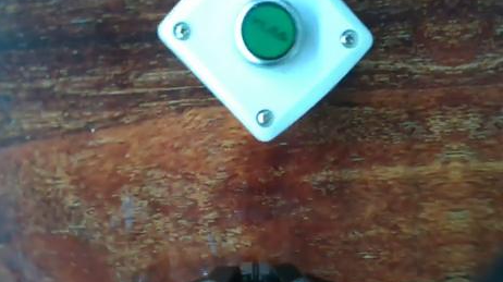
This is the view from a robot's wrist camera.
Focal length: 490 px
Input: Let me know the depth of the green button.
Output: 20.4 centimetres
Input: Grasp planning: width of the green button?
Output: 2.3 centimetres
